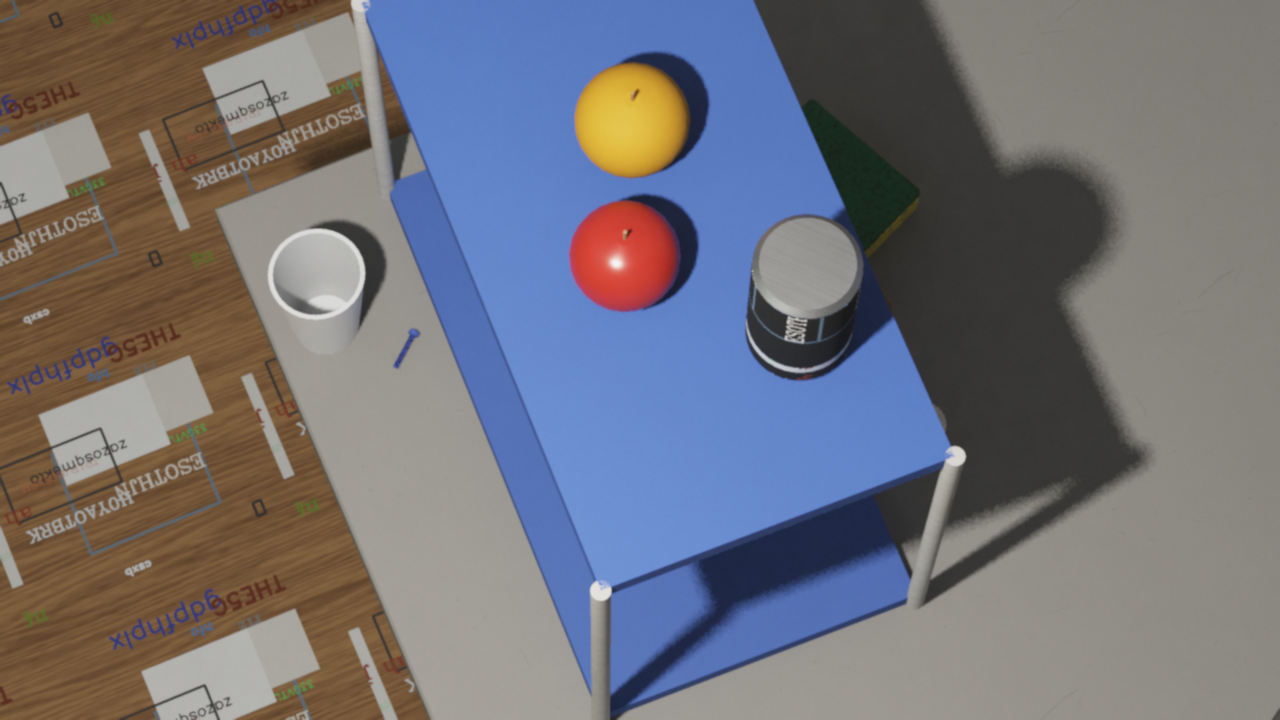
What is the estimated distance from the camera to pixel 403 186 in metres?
2.799

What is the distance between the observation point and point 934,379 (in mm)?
2773

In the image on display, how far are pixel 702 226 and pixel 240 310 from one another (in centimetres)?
124.0

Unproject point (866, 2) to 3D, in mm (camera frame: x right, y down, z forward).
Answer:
(165, -261, 2868)

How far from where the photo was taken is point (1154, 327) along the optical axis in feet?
9.144

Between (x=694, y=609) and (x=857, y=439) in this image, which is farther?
(x=694, y=609)

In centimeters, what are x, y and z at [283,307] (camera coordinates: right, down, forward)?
(-24.3, -3.6, 267.8)

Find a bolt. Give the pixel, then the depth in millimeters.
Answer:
[406,346], 2771 millimeters

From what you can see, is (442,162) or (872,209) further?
(872,209)

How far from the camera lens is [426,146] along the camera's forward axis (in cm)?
247.3

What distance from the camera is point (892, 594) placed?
2.704 m

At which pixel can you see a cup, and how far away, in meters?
(319, 288), 2.774 meters

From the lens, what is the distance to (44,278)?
11.929 ft

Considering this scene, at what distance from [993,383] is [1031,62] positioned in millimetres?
249

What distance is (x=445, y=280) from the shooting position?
2776mm

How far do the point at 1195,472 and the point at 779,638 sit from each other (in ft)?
1.050

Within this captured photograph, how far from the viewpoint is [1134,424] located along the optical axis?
276.3 centimetres

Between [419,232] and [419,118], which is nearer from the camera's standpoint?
[419,118]

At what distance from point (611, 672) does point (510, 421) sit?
19.4cm
